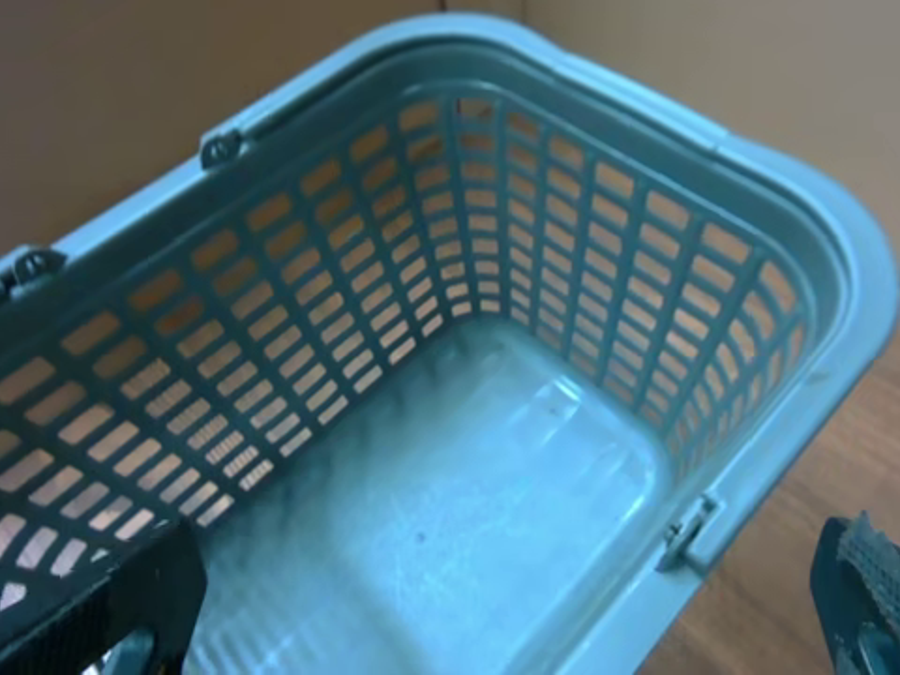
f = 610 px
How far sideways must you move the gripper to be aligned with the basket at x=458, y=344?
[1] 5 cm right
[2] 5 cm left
2
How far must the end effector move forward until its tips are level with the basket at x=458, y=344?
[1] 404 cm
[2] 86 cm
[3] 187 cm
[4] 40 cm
4
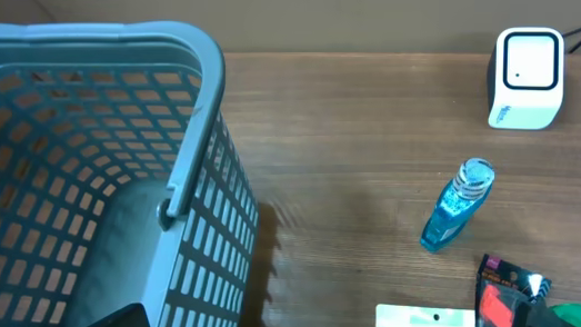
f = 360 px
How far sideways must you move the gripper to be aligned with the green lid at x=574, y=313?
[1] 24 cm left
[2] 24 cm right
2
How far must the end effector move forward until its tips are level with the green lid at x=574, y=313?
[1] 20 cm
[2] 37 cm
1
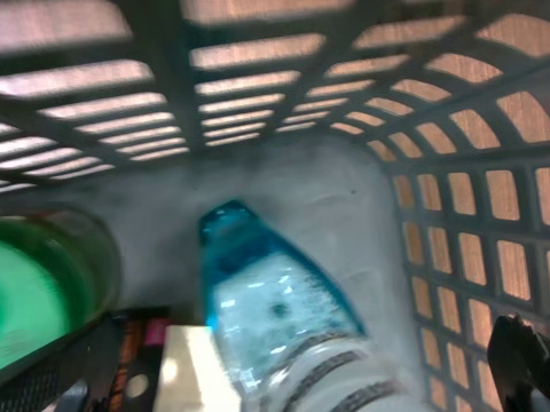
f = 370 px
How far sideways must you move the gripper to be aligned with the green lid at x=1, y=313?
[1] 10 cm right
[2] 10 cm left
2
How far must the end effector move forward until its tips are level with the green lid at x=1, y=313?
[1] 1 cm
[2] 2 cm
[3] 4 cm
2
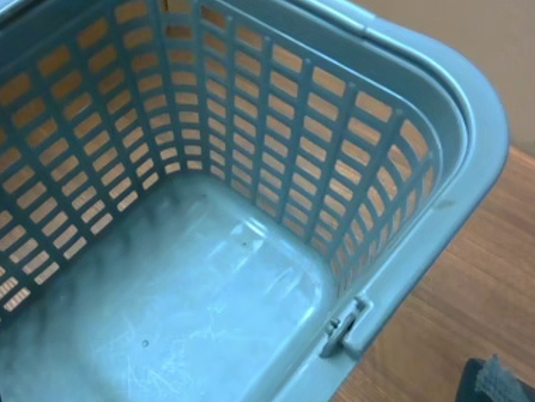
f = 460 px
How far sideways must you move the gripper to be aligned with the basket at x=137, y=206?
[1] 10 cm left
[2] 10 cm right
1
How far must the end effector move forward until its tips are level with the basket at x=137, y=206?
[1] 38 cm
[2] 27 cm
1
